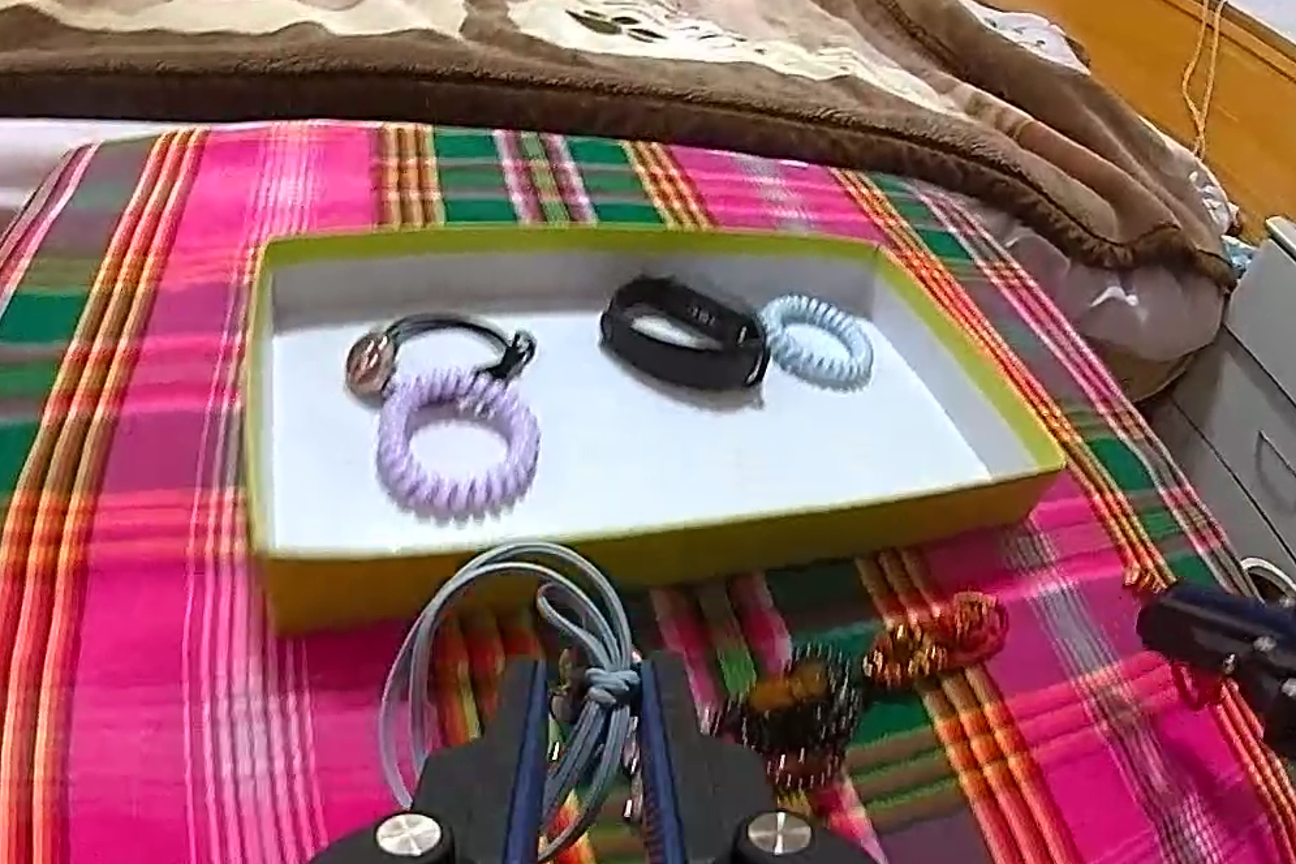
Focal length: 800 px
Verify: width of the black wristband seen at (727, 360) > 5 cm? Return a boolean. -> True
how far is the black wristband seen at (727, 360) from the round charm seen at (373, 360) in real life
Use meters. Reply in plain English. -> Straight-line distance, the round charm seen at (373, 360) to the black wristband seen at (727, 360): 0.126 m.
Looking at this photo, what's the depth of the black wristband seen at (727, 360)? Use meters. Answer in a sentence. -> From the lens, the black wristband seen at (727, 360) is about 0.289 m away.
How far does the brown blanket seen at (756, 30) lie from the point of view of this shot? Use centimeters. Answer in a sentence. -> The camera sees the brown blanket seen at (756, 30) at a depth of 105.2 cm.
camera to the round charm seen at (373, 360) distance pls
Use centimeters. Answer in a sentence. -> The camera sees the round charm seen at (373, 360) at a depth of 26.0 cm.
